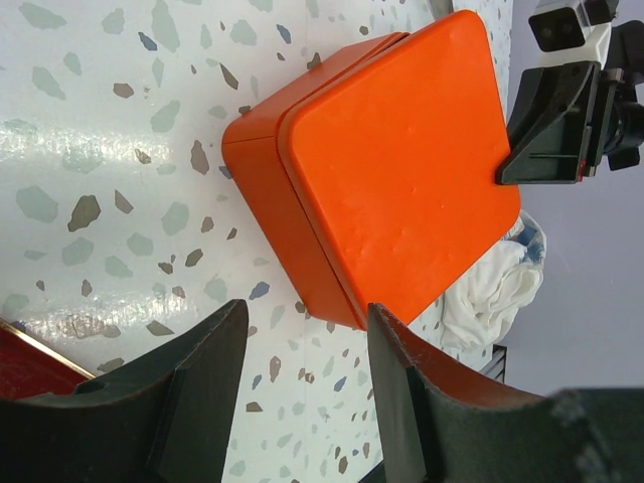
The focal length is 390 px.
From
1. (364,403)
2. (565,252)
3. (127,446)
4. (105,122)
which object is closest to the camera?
(127,446)

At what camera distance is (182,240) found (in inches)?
9.49

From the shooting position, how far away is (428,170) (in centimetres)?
27.4

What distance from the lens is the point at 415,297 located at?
29.3 cm

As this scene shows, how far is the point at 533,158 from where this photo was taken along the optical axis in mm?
329

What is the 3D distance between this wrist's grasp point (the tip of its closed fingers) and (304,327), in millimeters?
190

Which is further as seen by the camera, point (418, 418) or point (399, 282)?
point (399, 282)

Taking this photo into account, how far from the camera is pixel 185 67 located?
23.3 centimetres

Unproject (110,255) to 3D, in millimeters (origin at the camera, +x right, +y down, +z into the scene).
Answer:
(-117, 6, 210)

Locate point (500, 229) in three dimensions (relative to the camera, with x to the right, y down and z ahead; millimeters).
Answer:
(150, -13, 340)

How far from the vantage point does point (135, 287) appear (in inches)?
8.72

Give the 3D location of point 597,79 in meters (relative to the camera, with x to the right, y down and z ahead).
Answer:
(0.227, -0.139, 0.327)

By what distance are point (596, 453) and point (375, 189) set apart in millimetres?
225

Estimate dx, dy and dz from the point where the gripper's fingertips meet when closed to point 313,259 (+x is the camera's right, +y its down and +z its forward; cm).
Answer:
(-0.2, -1.5, 12.1)

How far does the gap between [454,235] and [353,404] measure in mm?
206

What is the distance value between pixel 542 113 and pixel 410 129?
155 mm

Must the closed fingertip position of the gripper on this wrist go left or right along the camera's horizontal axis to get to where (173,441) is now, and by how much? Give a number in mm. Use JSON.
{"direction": "left", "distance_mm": 22}

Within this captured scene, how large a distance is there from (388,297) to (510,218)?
0.150m

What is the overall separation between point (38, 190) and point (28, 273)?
0.129 ft

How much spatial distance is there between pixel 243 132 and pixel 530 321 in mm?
699

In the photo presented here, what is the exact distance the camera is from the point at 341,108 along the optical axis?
22.5 centimetres

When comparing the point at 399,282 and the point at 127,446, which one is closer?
the point at 127,446

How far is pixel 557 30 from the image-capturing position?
34.6 cm

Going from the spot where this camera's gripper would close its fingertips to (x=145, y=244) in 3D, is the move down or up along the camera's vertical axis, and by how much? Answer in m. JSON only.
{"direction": "up", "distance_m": 0.025}

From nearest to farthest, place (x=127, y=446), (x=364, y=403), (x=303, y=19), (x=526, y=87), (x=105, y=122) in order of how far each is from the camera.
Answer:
(x=127, y=446) < (x=105, y=122) < (x=303, y=19) < (x=526, y=87) < (x=364, y=403)

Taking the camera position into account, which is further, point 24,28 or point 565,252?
point 565,252

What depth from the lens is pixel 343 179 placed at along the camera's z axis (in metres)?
0.234
